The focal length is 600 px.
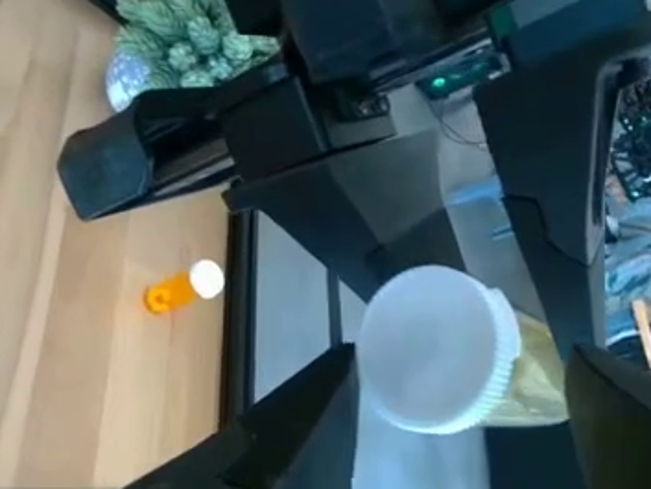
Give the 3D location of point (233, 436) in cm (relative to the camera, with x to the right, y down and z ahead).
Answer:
(-1.1, 2.3, 7.2)

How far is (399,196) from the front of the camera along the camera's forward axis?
5.45 inches

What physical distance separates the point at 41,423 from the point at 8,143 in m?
0.186

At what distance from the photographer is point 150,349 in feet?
1.488

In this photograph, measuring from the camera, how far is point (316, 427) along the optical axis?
76mm

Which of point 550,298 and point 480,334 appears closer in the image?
point 480,334

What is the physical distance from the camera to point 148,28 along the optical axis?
44.1 cm

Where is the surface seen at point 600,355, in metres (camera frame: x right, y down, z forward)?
(0.046, 0.018, 0.094)

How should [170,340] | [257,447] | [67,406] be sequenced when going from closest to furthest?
[257,447] → [67,406] → [170,340]

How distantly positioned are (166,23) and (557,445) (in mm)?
2648

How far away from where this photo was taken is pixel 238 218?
0.561m

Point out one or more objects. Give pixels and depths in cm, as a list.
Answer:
- white cap [436, 347]: 9.8 cm

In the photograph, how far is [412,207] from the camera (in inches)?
5.51

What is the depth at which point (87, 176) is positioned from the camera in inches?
6.33

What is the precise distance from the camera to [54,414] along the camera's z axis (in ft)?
1.253

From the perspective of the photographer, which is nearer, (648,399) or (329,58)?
(648,399)

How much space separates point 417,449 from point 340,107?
7.275 ft

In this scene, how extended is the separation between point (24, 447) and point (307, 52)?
0.334m
